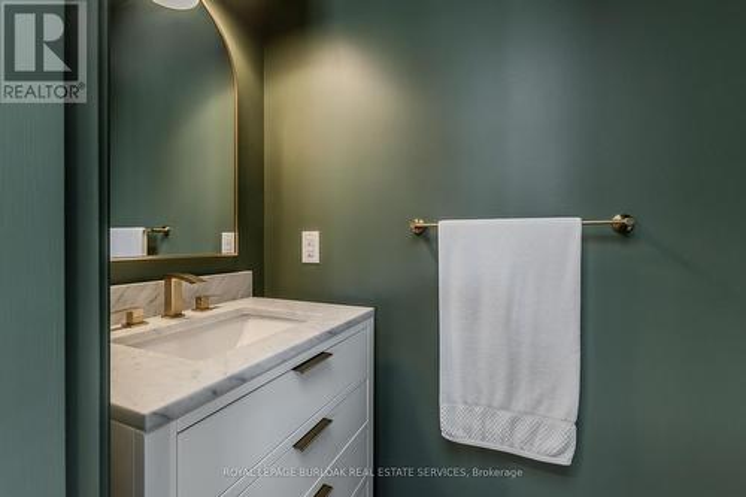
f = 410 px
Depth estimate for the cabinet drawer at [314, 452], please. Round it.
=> About 105 centimeters from the camera.
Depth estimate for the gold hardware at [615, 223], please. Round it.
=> About 117 centimeters from the camera.
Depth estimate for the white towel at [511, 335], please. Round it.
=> About 124 centimeters from the camera.
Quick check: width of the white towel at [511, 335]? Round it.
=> roughly 41 centimeters
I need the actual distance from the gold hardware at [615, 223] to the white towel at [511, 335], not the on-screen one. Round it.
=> Around 44 centimeters, point to point.
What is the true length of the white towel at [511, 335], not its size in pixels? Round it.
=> I'd guess 70 centimeters.
